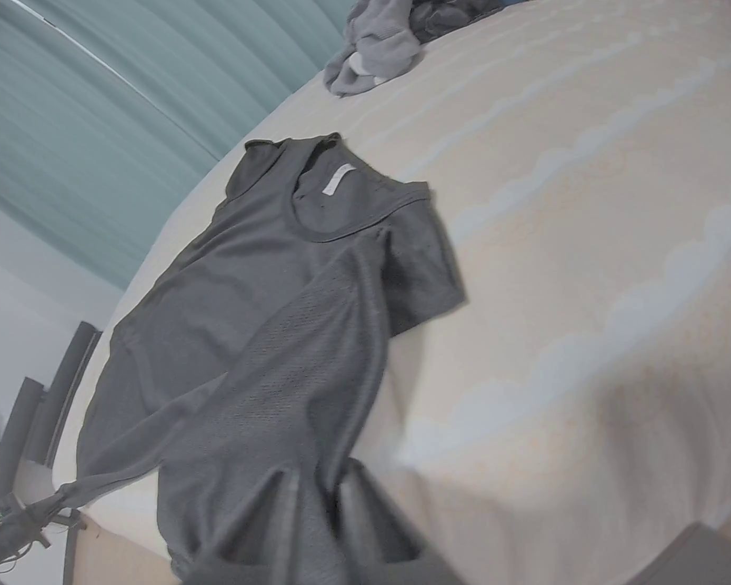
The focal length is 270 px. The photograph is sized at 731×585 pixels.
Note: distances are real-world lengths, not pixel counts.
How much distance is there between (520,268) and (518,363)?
0.04m

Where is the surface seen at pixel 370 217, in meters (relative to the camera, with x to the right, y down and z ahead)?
(0.004, -0.048, 0.176)

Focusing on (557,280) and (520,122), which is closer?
(557,280)

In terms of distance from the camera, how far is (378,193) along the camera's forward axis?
186mm

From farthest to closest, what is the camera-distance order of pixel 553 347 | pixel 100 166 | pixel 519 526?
pixel 100 166 > pixel 553 347 > pixel 519 526

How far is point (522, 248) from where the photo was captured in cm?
10.6

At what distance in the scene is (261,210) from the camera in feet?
0.98

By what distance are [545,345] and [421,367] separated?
44 mm

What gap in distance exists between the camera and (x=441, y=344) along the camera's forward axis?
103mm

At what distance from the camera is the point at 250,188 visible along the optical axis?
13.81 inches

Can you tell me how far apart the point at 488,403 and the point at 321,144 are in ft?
0.95

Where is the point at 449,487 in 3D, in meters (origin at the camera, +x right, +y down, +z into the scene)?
(0.028, 0.059, 0.072)

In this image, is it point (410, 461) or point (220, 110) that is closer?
point (410, 461)

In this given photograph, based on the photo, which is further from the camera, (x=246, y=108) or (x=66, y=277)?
(x=66, y=277)

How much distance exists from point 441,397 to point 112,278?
9.483ft

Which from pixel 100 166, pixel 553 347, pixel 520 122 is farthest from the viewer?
pixel 100 166

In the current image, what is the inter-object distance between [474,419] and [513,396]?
0.047 feet

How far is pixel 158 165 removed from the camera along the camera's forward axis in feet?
4.38

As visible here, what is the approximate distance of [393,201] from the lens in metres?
0.17

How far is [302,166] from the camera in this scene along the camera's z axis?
11.06 inches

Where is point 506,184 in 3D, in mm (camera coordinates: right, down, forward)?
(71, -54, 129)

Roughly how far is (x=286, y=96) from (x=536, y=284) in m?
1.66

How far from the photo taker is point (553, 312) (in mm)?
87
